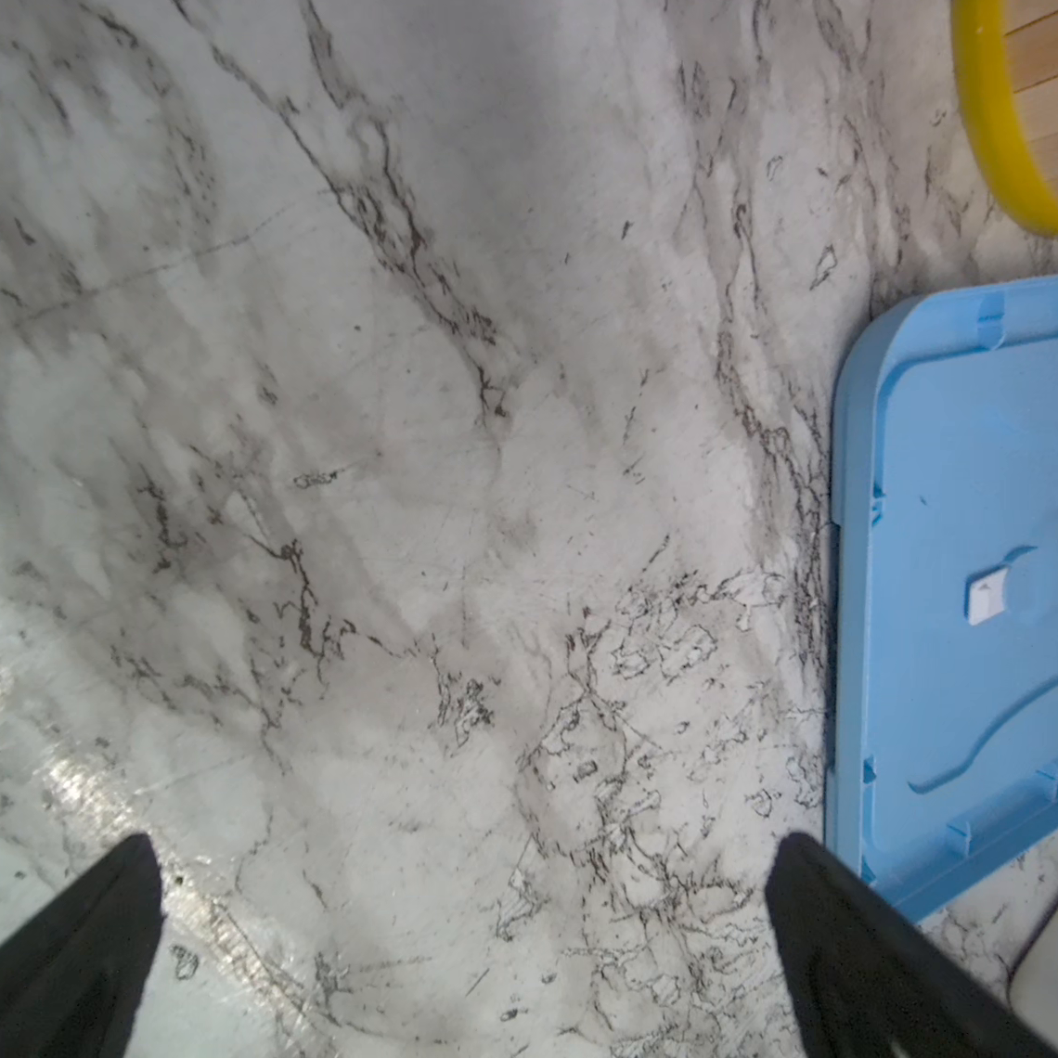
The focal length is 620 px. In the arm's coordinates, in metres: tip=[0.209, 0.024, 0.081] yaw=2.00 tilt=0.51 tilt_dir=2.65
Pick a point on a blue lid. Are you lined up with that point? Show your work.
Blue lid: at (1051, 434)
Where the gripper would land: (333, 675)
Gap right in the image: about 0.320 m
Gap up in the image: about 0.056 m
Image right, in the arm's axes = (cos(yaw), sin(yaw)) = (cos(2.00), sin(2.00)) = (-0.416, 0.909)
Image up, in the arm's axes = (-sin(yaw), cos(yaw)) = (-0.909, -0.416)
Move = gap right * image right + gap up * image up = 0.320 * (-0.416, 0.909) + 0.056 * (-0.909, -0.416) = (-0.184, 0.268) m
Goal = tip + move = (0.209, 0.024) + (-0.184, 0.268) = (0.025, 0.292) m
Length of the move = sqrt((-0.184)^2 + 0.268^2) = 0.325 m
Lined up (within 0.02 m)? 0.325 >= 0.02, so no
